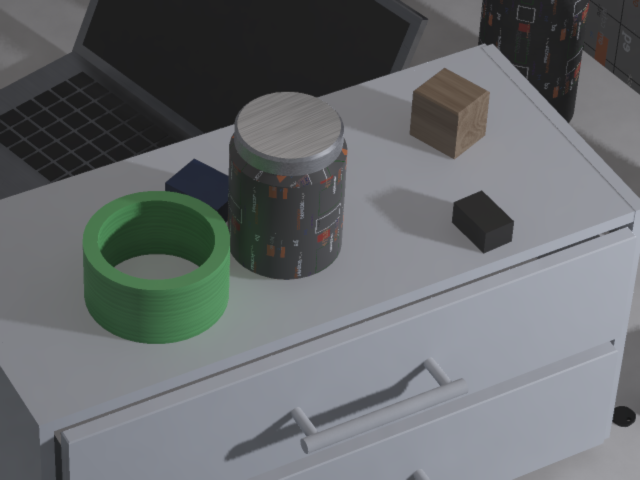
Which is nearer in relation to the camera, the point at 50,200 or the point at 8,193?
the point at 50,200

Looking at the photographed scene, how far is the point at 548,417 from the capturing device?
1886 mm

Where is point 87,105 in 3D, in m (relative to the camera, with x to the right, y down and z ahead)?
(-0.196, -0.113, 2.209)

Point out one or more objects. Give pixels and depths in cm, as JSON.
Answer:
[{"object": "jar", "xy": [286, 185], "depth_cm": 167.7}]

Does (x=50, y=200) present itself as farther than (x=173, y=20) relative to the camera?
No

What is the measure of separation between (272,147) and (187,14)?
20.65 inches

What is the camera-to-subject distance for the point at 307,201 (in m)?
1.689

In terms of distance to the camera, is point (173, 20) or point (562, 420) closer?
point (562, 420)

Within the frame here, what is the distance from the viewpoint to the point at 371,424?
5.660 ft

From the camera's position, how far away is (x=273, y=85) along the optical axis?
212.4 cm

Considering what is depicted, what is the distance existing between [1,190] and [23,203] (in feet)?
1.128

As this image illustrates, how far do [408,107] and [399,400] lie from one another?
0.225 m

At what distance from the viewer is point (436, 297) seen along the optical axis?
1750mm

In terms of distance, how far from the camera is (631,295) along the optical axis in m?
1.864

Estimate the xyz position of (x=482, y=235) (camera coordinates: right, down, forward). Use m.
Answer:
(0.109, -0.003, 1.759)

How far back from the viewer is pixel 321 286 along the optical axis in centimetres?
173.7

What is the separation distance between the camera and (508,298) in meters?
1.774

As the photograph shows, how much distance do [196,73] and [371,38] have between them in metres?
0.186
